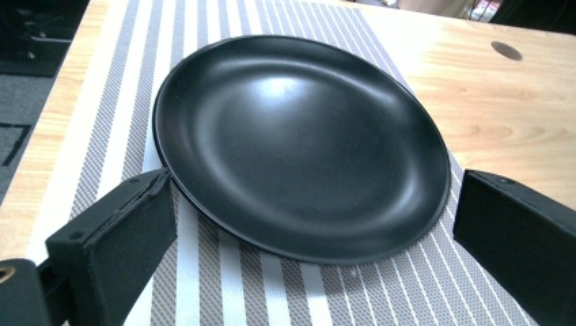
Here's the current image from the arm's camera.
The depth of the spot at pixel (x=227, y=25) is 310 mm.
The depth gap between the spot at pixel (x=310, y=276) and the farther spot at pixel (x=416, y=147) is 62 mm.
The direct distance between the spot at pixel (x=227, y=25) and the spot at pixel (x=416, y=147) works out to 226 mm.
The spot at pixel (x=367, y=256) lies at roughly 156 mm from the camera.
